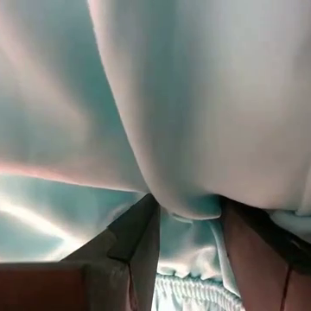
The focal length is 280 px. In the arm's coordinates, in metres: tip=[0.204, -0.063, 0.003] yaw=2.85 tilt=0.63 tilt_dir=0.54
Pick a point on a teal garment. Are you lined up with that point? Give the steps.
Teal garment: pixel (187, 207)
Where the gripper would land if lowered straight down: (189, 207)
Offset right in the picture: about 0.001 m
Offset up in the picture: about 0.008 m
Picture right, in the arm's axes = (cos(yaw), sin(yaw)) = (cos(2.85), sin(2.85)) = (-0.958, 0.287)
Picture up, in the arm's axes = (-sin(yaw), cos(yaw)) = (-0.287, -0.958)
Move = offset right * picture right + offset up * picture up = 0.001 * (-0.958, 0.287) + 0.008 * (-0.287, -0.958) = (-0.003, -0.007) m
New position = tip + move = (0.204, -0.063) + (-0.003, -0.007) = (0.201, -0.070) m
Distance to move = sqrt((-0.003)^2 + (-0.007)^2) = 0.008 m
Lined up (within 0.02 m)? 0.008 < 0.02, so yes
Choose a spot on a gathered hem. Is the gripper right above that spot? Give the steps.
Gathered hem: pixel (187, 292)
Where the gripper would land if lowered straight down: (189, 207)
Offset right in the picture: about 0.010 m
Offset up in the picture: about -0.028 m
Picture right, in the arm's axes = (cos(yaw), sin(yaw)) = (cos(2.85), sin(2.85)) = (-0.958, 0.287)
Picture up, in the arm's axes = (-sin(yaw), cos(yaw)) = (-0.287, -0.958)
Move = offset right * picture right + offset up * picture up = 0.010 * (-0.958, 0.287) + (-0.028) * (-0.287, -0.958) = (-0.002, 0.030) m
New position = tip + move = (0.204, -0.063) + (-0.002, 0.030) = (0.202, -0.033) m
Distance to move = sqrt((-0.002)^2 + 0.030^2) = 0.030 m
Lined up (within 0.02 m)? 0.030 >= 0.02, so no
